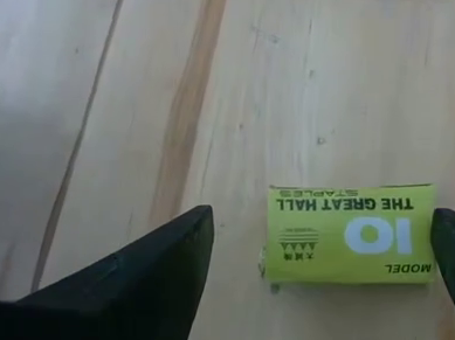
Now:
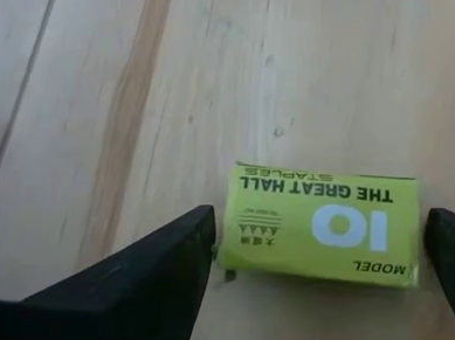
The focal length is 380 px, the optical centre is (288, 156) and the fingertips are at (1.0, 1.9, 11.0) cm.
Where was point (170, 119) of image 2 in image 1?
[222, 128]
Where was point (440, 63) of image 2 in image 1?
out of view
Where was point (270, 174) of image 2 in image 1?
[303, 195]
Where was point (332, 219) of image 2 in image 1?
[362, 229]
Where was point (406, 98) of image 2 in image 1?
[434, 112]
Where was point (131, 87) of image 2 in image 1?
[187, 97]
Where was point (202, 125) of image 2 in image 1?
[251, 133]
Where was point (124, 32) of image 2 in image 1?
[180, 46]
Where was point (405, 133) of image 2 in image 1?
[431, 145]
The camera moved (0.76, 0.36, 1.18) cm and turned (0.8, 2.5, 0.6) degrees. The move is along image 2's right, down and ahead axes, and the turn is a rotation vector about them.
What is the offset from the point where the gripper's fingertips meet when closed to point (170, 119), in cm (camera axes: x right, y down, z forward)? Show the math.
Same point in image 1: (222, 128)
Lens distortion: small
Corrected for the turn = (222, 128) rotated by (-0.8, -2.5, -0.6) degrees = (205, 134)
Shift in x = 205 - 170 = 35 px
Pixels from centre = 205 - 288 = -83 px
Depth = (focal length · move right - pixels from centre · move ahead) / shift = (380 · 0.76 - (-83) · 1.18) / 35 = (288.8 - (-97.94)) / 35 = 386.74 / 35 = 11.0 cm
Right of the camera = (x - centre x) · depth / focal length = (170 - 288) · 11.0 / 380 = -3.4 cm
Down from the camera = (y - centre y) · depth / focal length = (119 - 156) · 11.0 / 380 = -1.1 cm
Offset = (right, down, depth) - fingertips = (-3.4, -1.1, 11.0) - (1.0, 1.9, 11.0) = (-4.4, -3.0, 0.0) cm
Between the fingers? no
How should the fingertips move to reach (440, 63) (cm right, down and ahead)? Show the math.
Same point in image 1: out of view, so can't triangulate
Estimated depth ≈ 11.0 cm
Right of the camera = (x - centre x) · depth / focal length = (440 - 288) · 11.0 / 380 = 4.4 cm
Down from the camera = (y - centre y) · depth / focal length = (63 - 156) · 11.0 / 380 = -2.7 cm
Offset = (right, down, depth) - fingertips = (4.4, -2.7, 11.0) - (1.0, 1.9, 11.0) = (3.4, -4.6, 0.0) cm
Between the fingers? no
